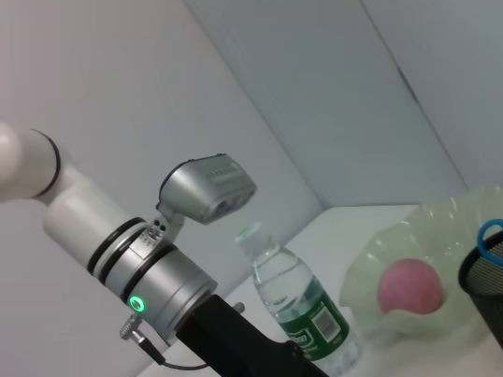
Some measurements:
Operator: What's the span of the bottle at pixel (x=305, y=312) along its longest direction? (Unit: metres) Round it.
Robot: About 0.18 meters.
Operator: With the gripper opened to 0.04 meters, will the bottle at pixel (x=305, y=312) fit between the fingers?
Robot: No.
